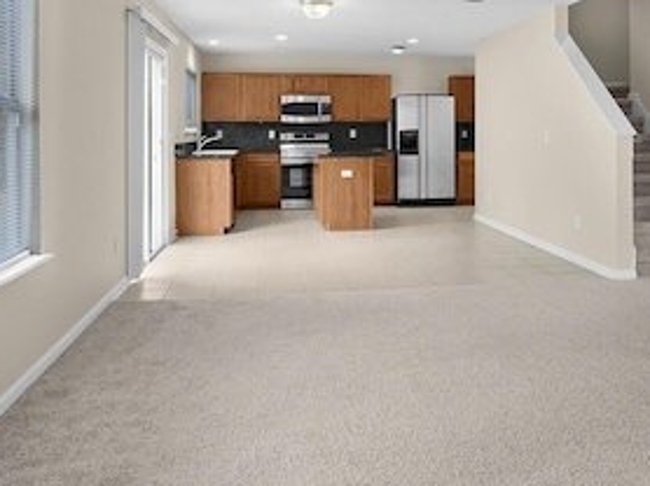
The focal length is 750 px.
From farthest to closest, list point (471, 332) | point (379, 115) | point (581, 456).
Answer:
1. point (379, 115)
2. point (471, 332)
3. point (581, 456)

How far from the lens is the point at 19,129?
3.82 m

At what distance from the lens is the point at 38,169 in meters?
4.01

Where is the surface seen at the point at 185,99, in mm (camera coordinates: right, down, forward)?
(-1835, -1970, 10218)

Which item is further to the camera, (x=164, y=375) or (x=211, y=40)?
(x=211, y=40)

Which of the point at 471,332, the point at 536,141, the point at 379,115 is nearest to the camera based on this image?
the point at 471,332

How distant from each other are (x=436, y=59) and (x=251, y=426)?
9.92 meters

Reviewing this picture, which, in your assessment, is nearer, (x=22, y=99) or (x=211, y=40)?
(x=22, y=99)

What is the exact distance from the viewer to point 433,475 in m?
2.81

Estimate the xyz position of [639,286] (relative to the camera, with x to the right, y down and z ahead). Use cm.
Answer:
(253, 34, 588)

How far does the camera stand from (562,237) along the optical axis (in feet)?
24.0

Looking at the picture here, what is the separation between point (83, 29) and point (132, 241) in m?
2.12

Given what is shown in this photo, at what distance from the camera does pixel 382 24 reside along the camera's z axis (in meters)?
8.37

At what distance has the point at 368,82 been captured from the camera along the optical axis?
12.0 meters

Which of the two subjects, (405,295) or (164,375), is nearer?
(164,375)

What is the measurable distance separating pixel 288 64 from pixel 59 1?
8209mm

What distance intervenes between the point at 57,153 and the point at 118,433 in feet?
5.57

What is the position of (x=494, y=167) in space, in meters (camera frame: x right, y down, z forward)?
(2.17, -0.98, 9.34)

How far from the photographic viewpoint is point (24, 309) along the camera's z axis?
387 centimetres

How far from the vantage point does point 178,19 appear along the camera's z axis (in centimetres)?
835

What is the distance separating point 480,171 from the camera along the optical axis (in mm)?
9983

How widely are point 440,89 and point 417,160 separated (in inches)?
53.5

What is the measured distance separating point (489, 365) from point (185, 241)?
17.8 feet
